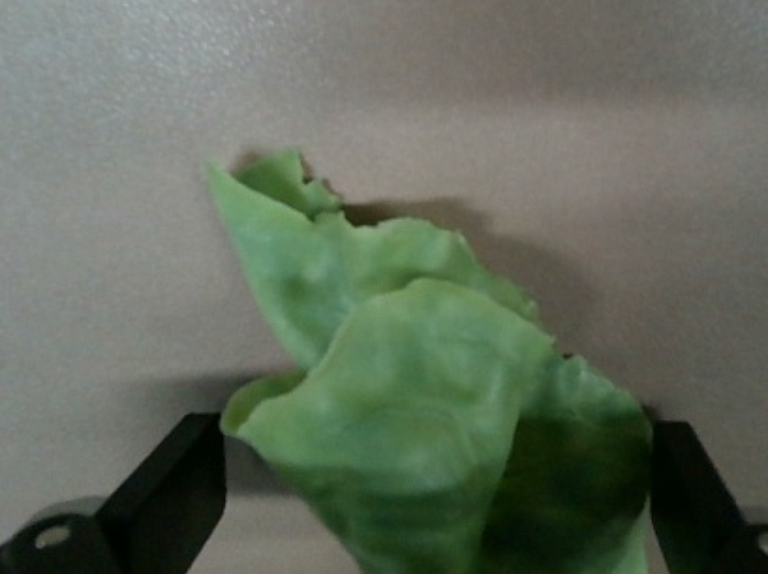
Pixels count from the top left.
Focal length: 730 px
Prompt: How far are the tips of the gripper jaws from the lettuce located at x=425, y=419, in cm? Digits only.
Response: 5.5

